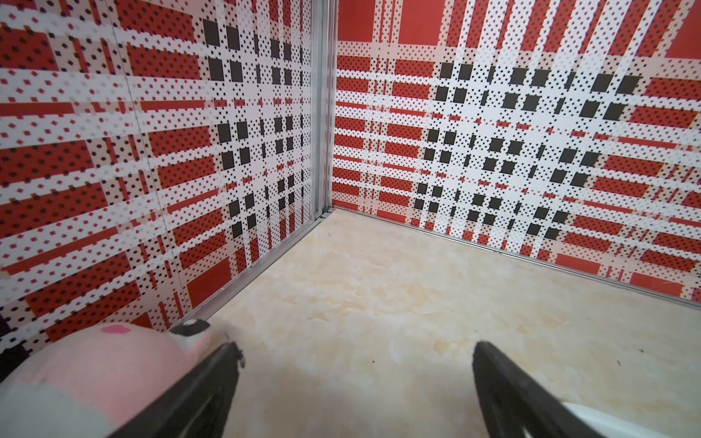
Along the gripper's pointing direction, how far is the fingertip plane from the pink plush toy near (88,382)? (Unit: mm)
19 millimeters
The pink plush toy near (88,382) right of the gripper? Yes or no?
no
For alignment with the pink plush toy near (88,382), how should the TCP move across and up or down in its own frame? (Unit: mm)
145 millimeters to the left / 49 millimeters down
